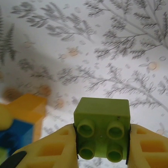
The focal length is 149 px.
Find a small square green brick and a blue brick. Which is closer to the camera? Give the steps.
Small square green brick: at (102, 118), depth ~ 8.1 cm
Blue brick: at (10, 137), depth ~ 13.3 cm
Comparison: 8.1 < 13.3
Answer: small square green brick
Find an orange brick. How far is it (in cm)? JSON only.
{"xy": [27, 107], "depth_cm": 17.8}
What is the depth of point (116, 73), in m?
0.18
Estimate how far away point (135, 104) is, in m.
0.19
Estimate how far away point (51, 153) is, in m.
0.07
